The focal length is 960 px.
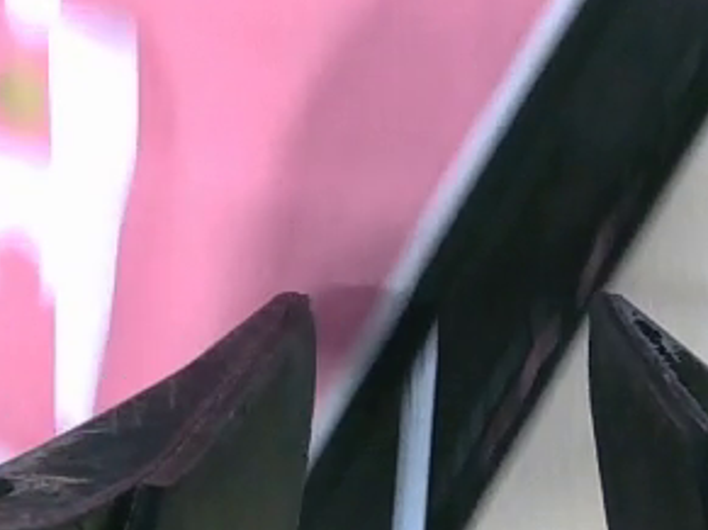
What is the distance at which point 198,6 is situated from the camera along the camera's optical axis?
20.9 cm

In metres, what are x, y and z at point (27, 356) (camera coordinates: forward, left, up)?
(0.246, 0.079, -0.022)

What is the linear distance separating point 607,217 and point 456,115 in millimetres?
39

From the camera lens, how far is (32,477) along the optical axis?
0.081 m

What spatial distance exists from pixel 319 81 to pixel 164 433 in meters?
0.126

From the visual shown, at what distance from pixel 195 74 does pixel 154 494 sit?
151 millimetres

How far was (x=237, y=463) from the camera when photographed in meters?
0.100

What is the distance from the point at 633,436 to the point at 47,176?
166 millimetres

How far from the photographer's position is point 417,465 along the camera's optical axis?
22.3 centimetres

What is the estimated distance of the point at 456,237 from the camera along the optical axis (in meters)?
0.205

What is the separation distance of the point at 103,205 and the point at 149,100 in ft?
0.092

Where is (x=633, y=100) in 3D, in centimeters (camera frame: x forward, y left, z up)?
(19.2, -5.8, 3.4)

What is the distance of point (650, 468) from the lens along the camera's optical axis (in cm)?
9.8

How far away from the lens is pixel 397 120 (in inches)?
7.97

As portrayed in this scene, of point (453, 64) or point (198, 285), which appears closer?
point (453, 64)

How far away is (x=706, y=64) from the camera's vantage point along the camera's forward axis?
189 mm

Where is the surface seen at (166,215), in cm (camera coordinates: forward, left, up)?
(22.4, 4.2, 1.2)

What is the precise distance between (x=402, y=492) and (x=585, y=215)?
0.253 feet

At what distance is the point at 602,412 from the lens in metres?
0.131
